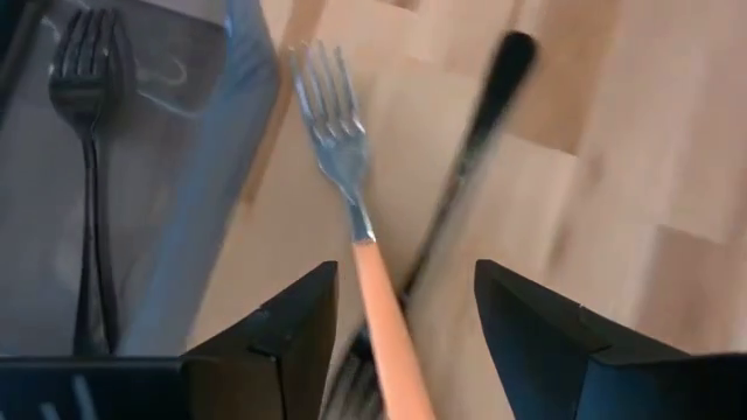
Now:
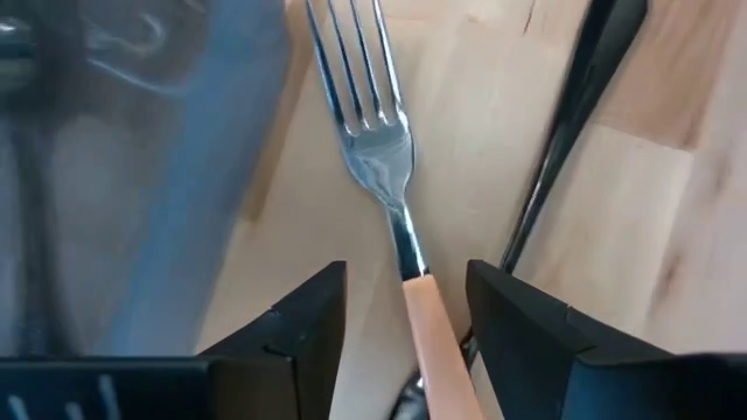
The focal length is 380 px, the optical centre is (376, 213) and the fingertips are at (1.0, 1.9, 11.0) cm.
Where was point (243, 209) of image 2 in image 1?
[242, 194]
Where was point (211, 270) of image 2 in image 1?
[216, 240]
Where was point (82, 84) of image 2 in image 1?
[131, 108]
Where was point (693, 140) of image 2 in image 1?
[576, 149]
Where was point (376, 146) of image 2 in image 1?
[339, 148]
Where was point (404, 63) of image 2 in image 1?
[361, 91]
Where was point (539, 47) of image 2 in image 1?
[459, 79]
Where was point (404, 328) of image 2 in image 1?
[355, 281]
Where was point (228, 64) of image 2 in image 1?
[234, 94]
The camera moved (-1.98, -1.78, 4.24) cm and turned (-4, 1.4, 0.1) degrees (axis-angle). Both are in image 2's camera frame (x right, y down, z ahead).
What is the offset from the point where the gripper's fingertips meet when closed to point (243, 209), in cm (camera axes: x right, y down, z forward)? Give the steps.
Match in image 1: (242, 194)
Lens distortion: small
Corrected for the turn = (242, 194) rotated by (4, -1.4, -0.1) degrees = (231, 167)
Shift in y = 167 − 209 = -42 px
Pixels from centre = 167 − 213 = -46 px
Depth = (focal length × move down − pixels from centre × move ahead) ÷ shift = (380 × (-1.78) − (-46) × 4.24) ÷ (-42) = (-676.4 − (-195.04)) ÷ (-42) = -481.36 ÷ (-42) = 11.5 cm
Right of the camera = (x − centre x) × depth ÷ focal length = (243 − 376) × 11.5 ÷ 380 = -4.0 cm
Down from the camera = (y − centre y) × depth ÷ focal length = (209 − 213) × 11.5 ÷ 380 = -0.1 cm
From the fingertips = (right, down, depth) − fingertips = (-4.0, -0.1, 11.5) − (1.0, 1.9, 11.0) = (-5.0, -2.0, 0.5) cm
Would closing now pinch that exact spot? no
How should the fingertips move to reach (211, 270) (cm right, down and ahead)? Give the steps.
Match in image 1: (216, 240)
Lens distortion: small
Corrected for the turn = (216, 240) rotated by (4, -1.4, -0.1) degrees = (205, 214)
Shift in y = 214 − 270 = -56 px
Pixels from centre = 214 − 213 = 1 px
Depth = (focal length × move down − pixels from centre × move ahead) ÷ shift = (380 × (-1.78) − 1 × 4.24) ÷ (-56) = (-676.4 − 4.24) ÷ (-56) = -680.64 ÷ (-56) = 12.2 cm
Right of the camera = (x − centre x) × depth ÷ focal length = (211 − 376) × 12.2 ÷ 380 = -5.3 cm
Down from the camera = (y − centre y) × depth ÷ focal length = (270 − 213) × 12.2 ÷ 380 = 1.8 cm
From the fingertips = (right, down, depth) − fingertips = (-5.3, 1.8, 12.2) − (1.0, 1.9, 11.0) = (-6.3, -0.1, 1.2) cm
Would closing now pinch that exact spot? no
